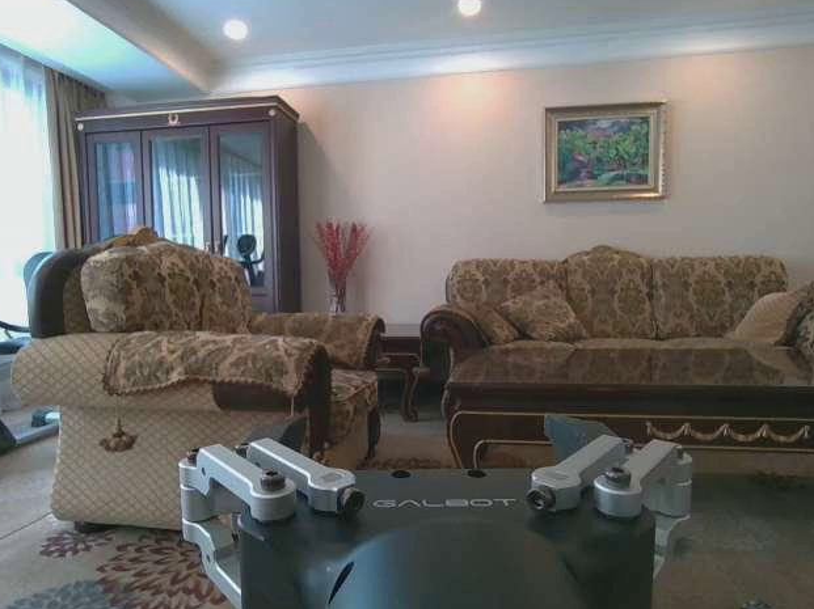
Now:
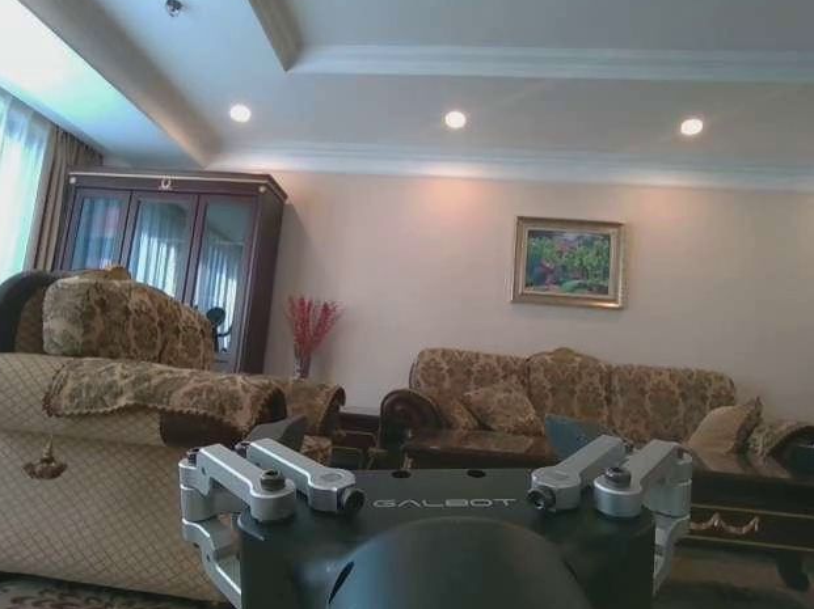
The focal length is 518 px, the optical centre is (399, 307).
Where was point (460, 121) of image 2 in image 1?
[475, 6]
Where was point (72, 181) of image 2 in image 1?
[80, 127]
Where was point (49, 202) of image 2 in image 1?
[63, 153]
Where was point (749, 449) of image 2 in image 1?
[799, 337]
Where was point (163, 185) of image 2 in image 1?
[171, 121]
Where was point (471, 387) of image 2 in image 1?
[508, 296]
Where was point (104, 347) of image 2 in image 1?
[147, 319]
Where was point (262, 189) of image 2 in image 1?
[273, 112]
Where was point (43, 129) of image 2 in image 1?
[39, 74]
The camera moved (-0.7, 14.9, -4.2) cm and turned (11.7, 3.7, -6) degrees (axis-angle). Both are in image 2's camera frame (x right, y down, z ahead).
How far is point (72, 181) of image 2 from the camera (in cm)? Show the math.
Same point in image 1: (80, 127)
Lens distortion: small
Corrected for the turn = (80, 127) rotated by (-11.7, -3.7, 6) degrees = (66, 201)
Disparity in y = 201 − 181 = 20 px
Pixels from centre = 201 − 307 = -106 px
Depth = (focal length × move down − pixels from centre × move ahead) / disparity = (518 × 14.9 − (-106) × (-4.2)) / 20 = (7718.2 − 445.2) / 20 = 7273 / 20 = 363.6 cm
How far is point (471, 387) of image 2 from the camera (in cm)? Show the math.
Same point in image 1: (508, 296)
Lens distortion: small
Corrected for the turn = (508, 296) rotated by (-11.7, -3.7, 6) degrees = (470, 412)
Disparity in y = 412 − 387 = 25 px
Pixels from centre = 412 − 307 = 105 px
Depth = (focal length × move down − pixels from centre × move ahead) / disparity = (518 × 14.9 − 105 × (-4.2)) / 25 = (7718.2 − (-441)) / 25 = 8159.2 / 25 = 326.4 cm
